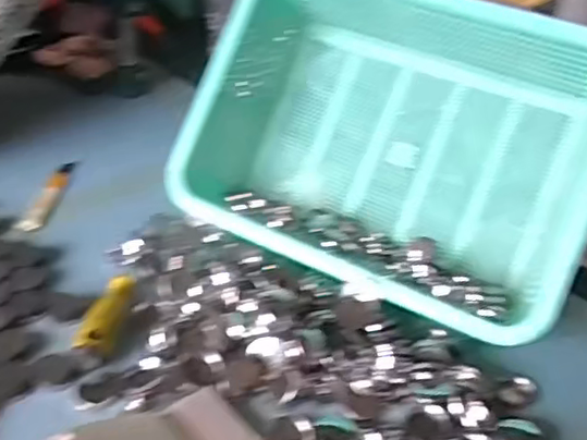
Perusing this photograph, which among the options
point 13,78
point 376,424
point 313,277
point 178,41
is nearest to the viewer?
point 376,424

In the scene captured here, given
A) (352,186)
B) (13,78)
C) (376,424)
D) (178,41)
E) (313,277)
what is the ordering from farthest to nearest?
(178,41), (13,78), (352,186), (313,277), (376,424)

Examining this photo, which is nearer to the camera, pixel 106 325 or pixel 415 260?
pixel 106 325

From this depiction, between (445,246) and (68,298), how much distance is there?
39.3 cm

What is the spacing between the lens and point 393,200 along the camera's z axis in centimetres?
76.7

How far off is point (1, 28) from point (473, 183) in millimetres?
558

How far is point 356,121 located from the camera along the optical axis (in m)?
0.806

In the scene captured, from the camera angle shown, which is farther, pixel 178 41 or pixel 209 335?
pixel 178 41

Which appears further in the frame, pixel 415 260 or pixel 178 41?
pixel 178 41

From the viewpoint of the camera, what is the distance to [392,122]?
2.577 feet

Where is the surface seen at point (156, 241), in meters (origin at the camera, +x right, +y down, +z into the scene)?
(-0.144, 0.022, 0.720)

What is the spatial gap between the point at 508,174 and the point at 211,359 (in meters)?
0.377

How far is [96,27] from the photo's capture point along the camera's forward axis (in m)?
1.061

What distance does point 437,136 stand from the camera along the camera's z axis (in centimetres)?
76.1

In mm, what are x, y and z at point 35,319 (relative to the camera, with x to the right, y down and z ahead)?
(-237, 91, 632)

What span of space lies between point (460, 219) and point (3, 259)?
47.9 cm

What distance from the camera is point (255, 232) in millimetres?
704

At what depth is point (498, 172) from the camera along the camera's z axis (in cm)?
74.9

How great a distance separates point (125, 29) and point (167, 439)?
2.186 feet

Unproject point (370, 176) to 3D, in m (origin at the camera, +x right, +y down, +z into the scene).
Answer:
(0.088, -0.049, 0.784)

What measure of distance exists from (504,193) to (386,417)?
28.9cm

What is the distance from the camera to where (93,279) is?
2.265 feet

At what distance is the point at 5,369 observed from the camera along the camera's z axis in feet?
1.900
